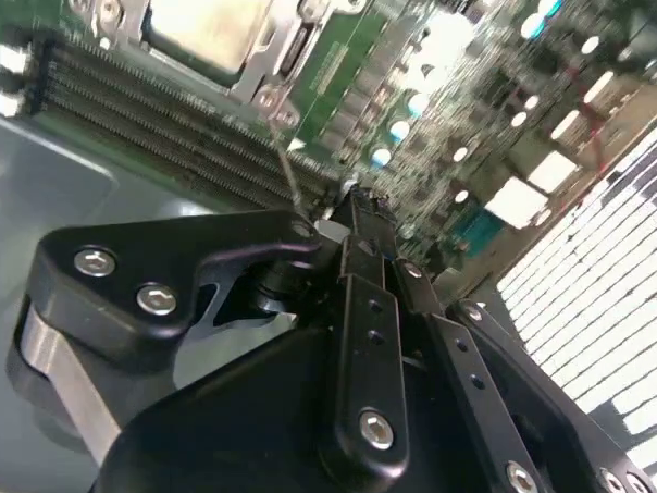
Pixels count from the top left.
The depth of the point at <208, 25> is 16.8 cm.
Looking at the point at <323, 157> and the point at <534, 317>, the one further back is the point at <323, 157>.
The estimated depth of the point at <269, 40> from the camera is 17.2 cm.
